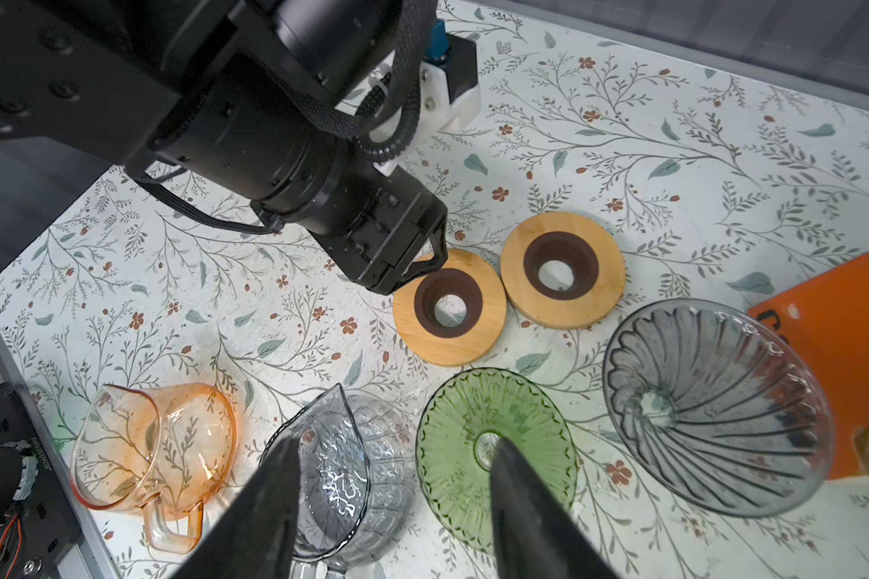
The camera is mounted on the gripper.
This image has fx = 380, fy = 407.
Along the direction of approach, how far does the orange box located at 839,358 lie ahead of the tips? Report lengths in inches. 4.4 in
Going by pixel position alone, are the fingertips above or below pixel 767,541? above
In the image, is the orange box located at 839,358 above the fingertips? yes
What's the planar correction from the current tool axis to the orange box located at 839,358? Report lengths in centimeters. right 27.4 cm and down 7.6 cm
